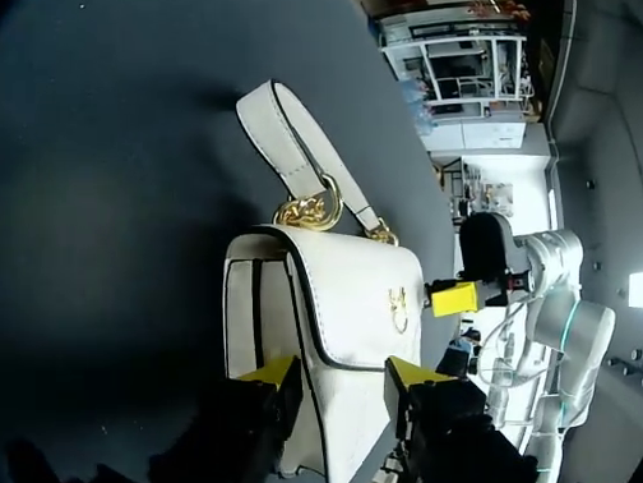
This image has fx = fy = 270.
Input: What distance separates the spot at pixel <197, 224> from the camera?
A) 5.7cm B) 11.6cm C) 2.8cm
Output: B)
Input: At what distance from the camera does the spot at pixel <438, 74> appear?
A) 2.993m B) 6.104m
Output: A)
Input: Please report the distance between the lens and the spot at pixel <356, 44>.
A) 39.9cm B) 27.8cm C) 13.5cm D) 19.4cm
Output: B)
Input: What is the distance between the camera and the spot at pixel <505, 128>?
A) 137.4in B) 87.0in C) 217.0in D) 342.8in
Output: A)
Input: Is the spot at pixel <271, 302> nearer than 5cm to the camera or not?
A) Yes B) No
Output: B)
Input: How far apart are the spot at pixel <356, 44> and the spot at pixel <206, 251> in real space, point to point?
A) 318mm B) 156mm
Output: A)
